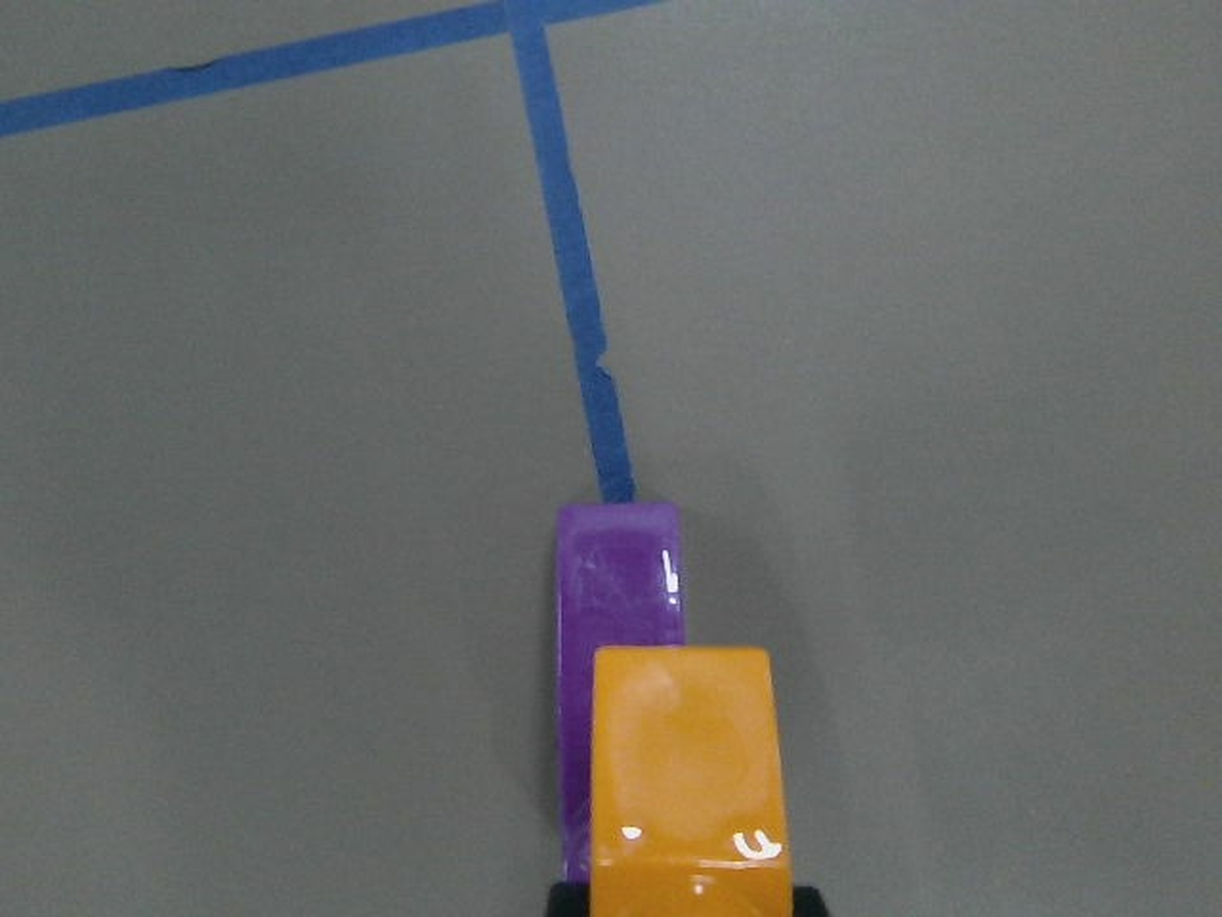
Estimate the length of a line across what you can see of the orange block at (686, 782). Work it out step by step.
True span ≈ 3.2 cm
Opposite edges: (592, 782), (781, 782)
Span in the image = 781 - 592 = 189 px
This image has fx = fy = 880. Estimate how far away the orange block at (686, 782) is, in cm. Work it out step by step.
Depth = focal length * true span / span in the image = 880 * 3.2 / 189 = 14.9 cm
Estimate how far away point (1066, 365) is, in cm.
24.7
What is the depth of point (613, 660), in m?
0.161
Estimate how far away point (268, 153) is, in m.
0.252
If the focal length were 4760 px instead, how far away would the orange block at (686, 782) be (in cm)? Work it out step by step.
Depth = focal length * true span / span in the image = 4760 * 3.2 / 189 = 80.6 cm
